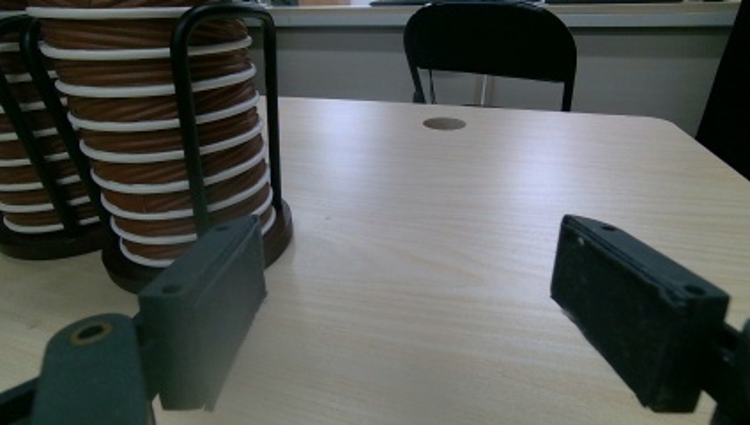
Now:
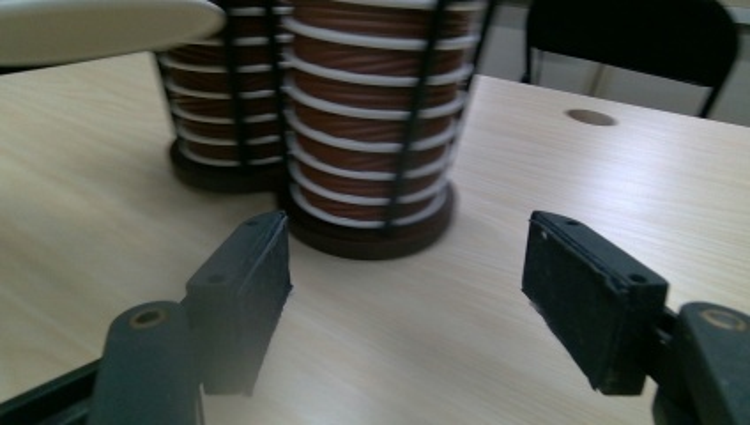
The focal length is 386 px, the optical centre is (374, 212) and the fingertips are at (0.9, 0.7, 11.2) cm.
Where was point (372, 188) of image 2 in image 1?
[179, 226]
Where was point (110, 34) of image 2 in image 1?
out of view
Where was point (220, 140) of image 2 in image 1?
[37, 206]
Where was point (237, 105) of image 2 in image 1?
[43, 168]
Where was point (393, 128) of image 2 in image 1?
[178, 167]
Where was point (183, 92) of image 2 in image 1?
out of view
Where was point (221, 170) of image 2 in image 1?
[47, 236]
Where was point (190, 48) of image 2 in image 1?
out of view
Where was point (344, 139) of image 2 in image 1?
[138, 184]
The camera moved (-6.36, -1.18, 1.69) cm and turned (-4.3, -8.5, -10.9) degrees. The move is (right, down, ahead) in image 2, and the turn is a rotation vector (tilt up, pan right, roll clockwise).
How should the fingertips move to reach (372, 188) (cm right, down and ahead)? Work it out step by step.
Match in image 1: (179, 226)
Lens distortion: small
Corrected for the turn = (179, 226) rotated by (4.3, 8.5, 10.9) degrees = (249, 167)
Parallax in x = 249 - 372 = -123 px
Pixels from centre = 249 - 374 = -125 px
Depth = (focal length * move right - pixels from centre * move ahead) / parallax = (386 * (-6.36) - (-125) * 1.69) / (-123) = (-2454.96 - (-211.25)) / (-123) = -2243.71 / (-123) = 18.2 cm
Right of the camera = (x - centre x) * depth / focal length = (372 - 374) * 18.2 / 386 = -0.1 cm
Down from the camera = (y - centre y) * depth / focal length = (188 - 212) * 18.2 / 386 = -1.1 cm
From the fingertips = (right, down, depth) - fingertips = (-0.1, -1.1, 18.2) - (0.9, 0.7, 11.2) = (-1.0, -1.8, 7.0) cm
Would the fingertips close on that exact spot? no
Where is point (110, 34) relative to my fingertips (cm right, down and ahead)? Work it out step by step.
Match in image 1: out of view, so can't triangulate
Estimated depth ~ 12.1 cm
Right of the camera = (x - centre x) * depth / focal length = (110 - 374) * 12.1 / 386 = -8.3 cm
Down from the camera = (y - centre y) * depth / focal length = (34 - 212) * 12.1 / 386 = -5.6 cm
From the fingertips = (right, down, depth) - fingertips = (-8.3, -5.6, 12.1) - (0.9, 0.7, 11.2) = (-9.2, -6.3, 0.9) cm
Would the fingertips close on that exact spot? no
